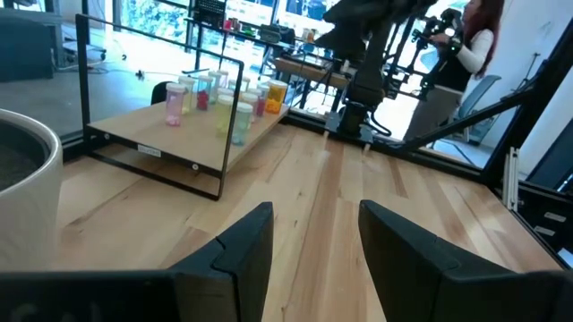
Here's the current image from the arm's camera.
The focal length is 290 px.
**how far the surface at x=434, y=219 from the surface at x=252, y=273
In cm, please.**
50.1 cm.

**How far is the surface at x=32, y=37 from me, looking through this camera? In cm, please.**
227.5 cm.

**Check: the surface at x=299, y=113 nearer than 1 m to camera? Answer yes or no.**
Yes.

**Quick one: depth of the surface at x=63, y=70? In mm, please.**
2686 mm.

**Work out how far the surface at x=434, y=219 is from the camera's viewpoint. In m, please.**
0.495 m.

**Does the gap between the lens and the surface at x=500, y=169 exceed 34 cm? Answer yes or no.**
Yes.

